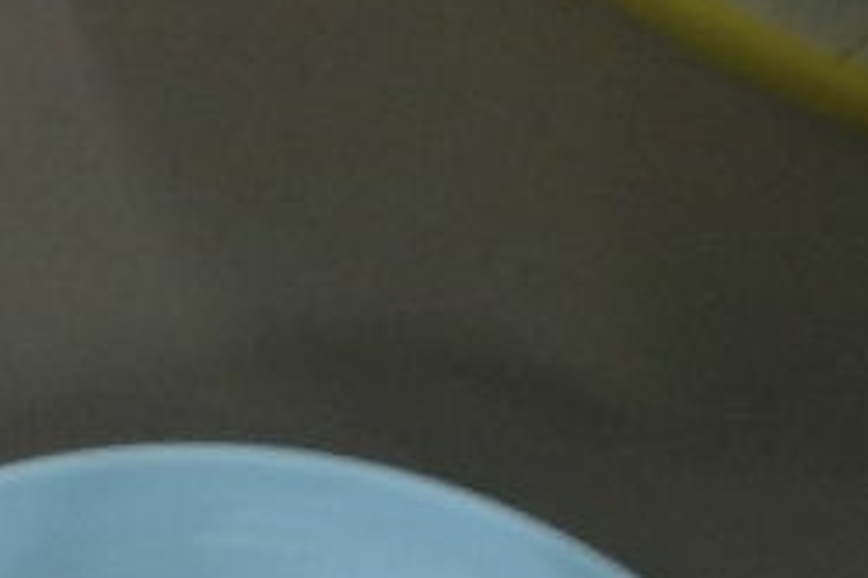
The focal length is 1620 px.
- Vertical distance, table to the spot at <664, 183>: 0 mm
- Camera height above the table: 208 mm
